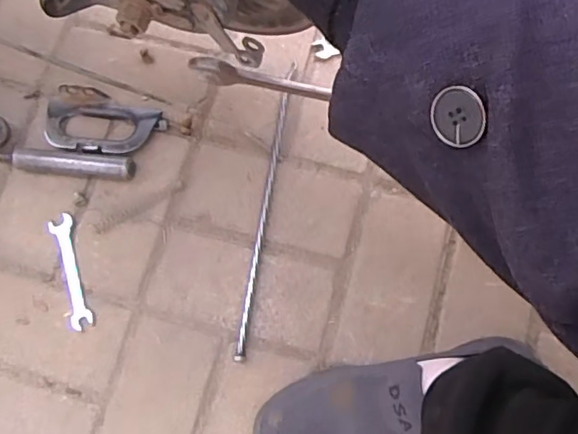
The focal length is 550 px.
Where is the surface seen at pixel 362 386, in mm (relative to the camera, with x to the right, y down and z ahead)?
(67, 154, 501)

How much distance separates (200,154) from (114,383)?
0.876 feet

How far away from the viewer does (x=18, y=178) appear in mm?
639

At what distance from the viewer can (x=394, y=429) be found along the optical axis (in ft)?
1.615

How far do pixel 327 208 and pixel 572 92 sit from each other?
1.496 ft

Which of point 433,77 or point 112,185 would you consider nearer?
point 433,77

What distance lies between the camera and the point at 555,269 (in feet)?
0.526

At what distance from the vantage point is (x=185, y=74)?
25.99 inches

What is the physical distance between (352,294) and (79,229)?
1.026 feet

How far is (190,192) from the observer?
24.66 inches

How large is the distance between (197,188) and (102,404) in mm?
251

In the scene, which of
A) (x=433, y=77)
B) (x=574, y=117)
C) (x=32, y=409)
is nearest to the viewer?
(x=574, y=117)

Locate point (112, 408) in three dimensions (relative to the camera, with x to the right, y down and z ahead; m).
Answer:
(-0.185, 0.200, 0.580)

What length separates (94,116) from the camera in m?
0.652

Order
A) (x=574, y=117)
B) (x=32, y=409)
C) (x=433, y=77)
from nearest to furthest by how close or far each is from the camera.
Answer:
1. (x=574, y=117)
2. (x=433, y=77)
3. (x=32, y=409)

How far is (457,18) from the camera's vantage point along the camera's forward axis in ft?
0.586

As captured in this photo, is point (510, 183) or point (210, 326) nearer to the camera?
point (510, 183)

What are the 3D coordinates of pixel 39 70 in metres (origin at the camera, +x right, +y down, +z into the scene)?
(-0.303, -0.178, 0.675)

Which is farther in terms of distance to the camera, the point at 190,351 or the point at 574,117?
the point at 190,351

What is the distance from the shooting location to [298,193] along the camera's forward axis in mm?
624

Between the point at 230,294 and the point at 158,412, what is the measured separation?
14.2cm

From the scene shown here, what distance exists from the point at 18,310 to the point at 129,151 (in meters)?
0.213

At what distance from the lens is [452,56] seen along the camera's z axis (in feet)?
0.589
